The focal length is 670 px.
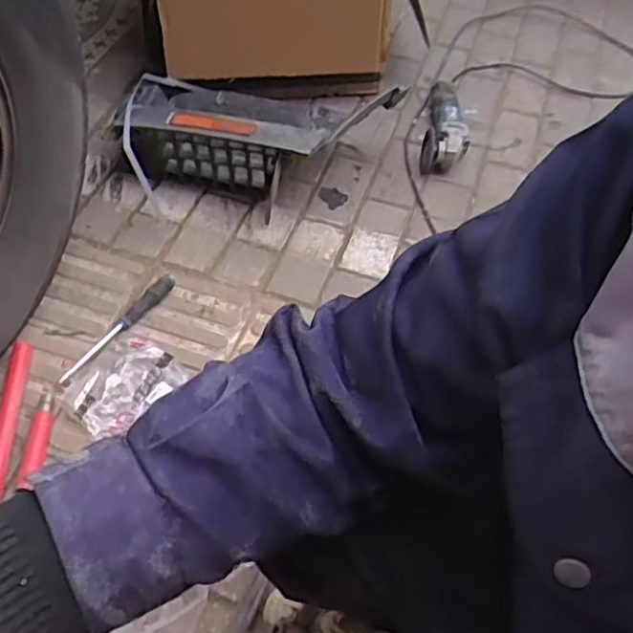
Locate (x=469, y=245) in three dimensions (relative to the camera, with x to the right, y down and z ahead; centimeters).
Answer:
(7.4, -3.4, 32.5)

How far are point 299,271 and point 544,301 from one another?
904mm

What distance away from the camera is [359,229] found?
4.041 ft

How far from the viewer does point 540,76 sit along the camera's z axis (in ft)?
5.04

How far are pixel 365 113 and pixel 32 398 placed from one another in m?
0.79

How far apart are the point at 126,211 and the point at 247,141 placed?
0.29m

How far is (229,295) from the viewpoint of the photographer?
1.14 m

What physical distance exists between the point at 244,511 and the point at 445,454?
4.34 inches

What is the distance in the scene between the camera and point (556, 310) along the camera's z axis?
27.3 cm

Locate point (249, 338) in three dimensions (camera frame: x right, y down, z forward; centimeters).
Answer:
(-11.0, 3.5, 109.6)

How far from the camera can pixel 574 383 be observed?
26.0cm

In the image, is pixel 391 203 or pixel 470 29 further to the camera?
pixel 470 29

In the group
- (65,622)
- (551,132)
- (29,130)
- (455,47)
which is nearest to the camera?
(65,622)

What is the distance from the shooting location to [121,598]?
31.4 cm

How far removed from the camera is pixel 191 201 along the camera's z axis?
1.28 meters

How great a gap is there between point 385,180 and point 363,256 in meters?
0.21

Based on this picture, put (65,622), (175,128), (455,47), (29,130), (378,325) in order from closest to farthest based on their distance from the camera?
1. (65,622)
2. (378,325)
3. (29,130)
4. (175,128)
5. (455,47)

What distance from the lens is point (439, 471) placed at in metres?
0.37

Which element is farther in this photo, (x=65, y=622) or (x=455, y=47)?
(x=455, y=47)

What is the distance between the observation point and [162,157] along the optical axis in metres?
1.26

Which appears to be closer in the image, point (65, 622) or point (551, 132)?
point (65, 622)

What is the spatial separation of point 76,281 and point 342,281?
1.512 feet

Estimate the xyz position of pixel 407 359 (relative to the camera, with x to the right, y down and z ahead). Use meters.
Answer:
(0.046, 0.021, 0.337)
